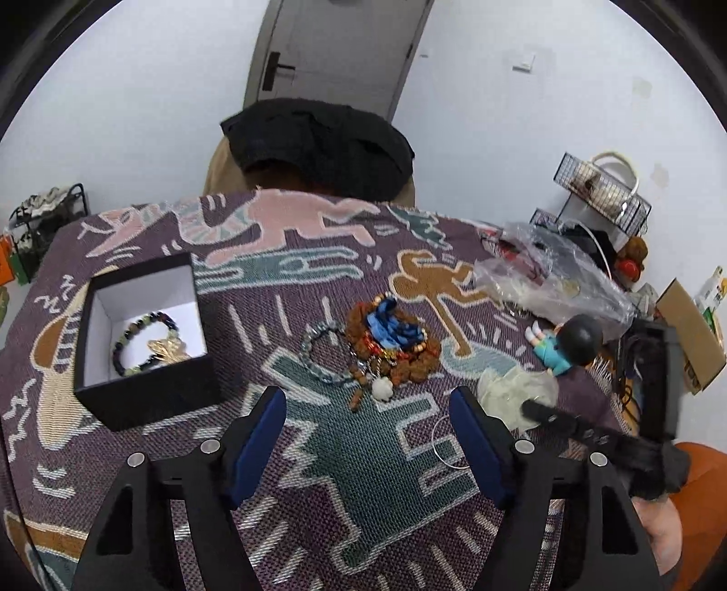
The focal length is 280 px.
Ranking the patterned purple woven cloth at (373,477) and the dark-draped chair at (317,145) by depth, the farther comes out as the dark-draped chair.
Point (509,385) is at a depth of twenty-five centimetres.
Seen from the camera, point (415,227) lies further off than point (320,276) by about fifteen centimetres.
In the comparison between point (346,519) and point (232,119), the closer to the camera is point (346,519).
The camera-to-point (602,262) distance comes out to forty-five centimetres.
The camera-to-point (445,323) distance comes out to thirty-one centimetres.
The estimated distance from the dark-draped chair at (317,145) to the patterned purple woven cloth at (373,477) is sixty-four centimetres.
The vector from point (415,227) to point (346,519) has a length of forty-four centimetres.
